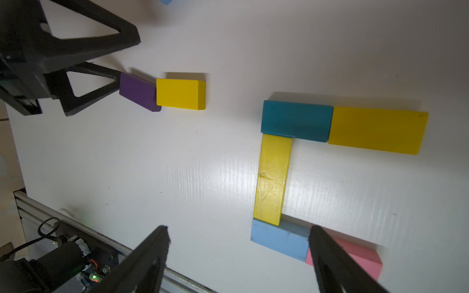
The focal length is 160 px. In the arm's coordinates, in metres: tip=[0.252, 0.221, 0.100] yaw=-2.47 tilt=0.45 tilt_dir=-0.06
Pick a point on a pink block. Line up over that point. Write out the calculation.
Pink block: pixel (365, 259)
Spot straight below the gripper: (264, 183)
Gap right in the picture ≈ 0.095 m
Gap up in the picture ≈ -0.055 m
Picture right, in the arm's axes = (cos(yaw), sin(yaw)) = (cos(-2.47), sin(-2.47)) = (-0.783, -0.622)
Picture up, in the arm's axes = (-sin(yaw), cos(yaw)) = (0.622, -0.783)
Move = gap right * picture right + gap up * picture up = 0.095 * (-0.783, -0.622) + (-0.055) * (0.622, -0.783) = (-0.109, -0.016) m
Target = tip + move = (0.252, 0.221) + (-0.109, -0.016) = (0.143, 0.205) m
Distance to move = sqrt((-0.109)^2 + (-0.016)^2) = 0.110 m
Lined up before moving (within 0.02 m)? 0.110 >= 0.02, so no
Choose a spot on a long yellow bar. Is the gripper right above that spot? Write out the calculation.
Long yellow bar: pixel (272, 178)
Spot straight below the gripper: (264, 183)
Gap right in the picture ≈ 0.009 m
Gap up in the picture ≈ 0.006 m
Picture right, in the arm's axes = (cos(yaw), sin(yaw)) = (cos(-2.47), sin(-2.47)) = (-0.783, -0.622)
Picture up, in the arm's axes = (-sin(yaw), cos(yaw)) = (0.622, -0.783)
Move = gap right * picture right + gap up * picture up = 0.009 * (-0.783, -0.622) + 0.006 * (0.622, -0.783) = (-0.003, -0.010) m
Target = tip + move = (0.252, 0.221) + (-0.003, -0.010) = (0.249, 0.211) m
Distance to move = sqrt((-0.003)^2 + (-0.010)^2) = 0.010 m
Lined up (within 0.02 m)? 0.010 < 0.02, so yes
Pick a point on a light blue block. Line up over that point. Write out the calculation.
Light blue block: pixel (279, 239)
Spot straight below the gripper: (264, 183)
Gap right in the picture ≈ 0.018 m
Gap up in the picture ≈ -0.056 m
Picture right, in the arm's axes = (cos(yaw), sin(yaw)) = (cos(-2.47), sin(-2.47)) = (-0.783, -0.622)
Picture up, in the arm's axes = (-sin(yaw), cos(yaw)) = (0.622, -0.783)
Move = gap right * picture right + gap up * picture up = 0.018 * (-0.783, -0.622) + (-0.056) * (0.622, -0.783) = (-0.049, 0.033) m
Target = tip + move = (0.252, 0.221) + (-0.049, 0.033) = (0.203, 0.254) m
Distance to move = sqrt((-0.049)^2 + 0.033^2) = 0.059 m
Lined up before moving (within 0.02 m)? 0.059 >= 0.02, so no
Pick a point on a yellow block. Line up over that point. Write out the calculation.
Yellow block: pixel (378, 130)
Spot straight below the gripper: (264, 183)
Gap right in the picture ≈ 0.088 m
Gap up in the picture ≈ 0.055 m
Picture right, in the arm's axes = (cos(yaw), sin(yaw)) = (cos(-2.47), sin(-2.47)) = (-0.783, -0.622)
Picture up, in the arm's axes = (-sin(yaw), cos(yaw)) = (0.622, -0.783)
Move = gap right * picture right + gap up * picture up = 0.088 * (-0.783, -0.622) + 0.055 * (0.622, -0.783) = (-0.035, -0.098) m
Target = tip + move = (0.252, 0.221) + (-0.035, -0.098) = (0.217, 0.123) m
Distance to move = sqrt((-0.035)^2 + (-0.098)^2) = 0.104 m
Lined up before moving (within 0.02 m)? 0.104 >= 0.02, so no
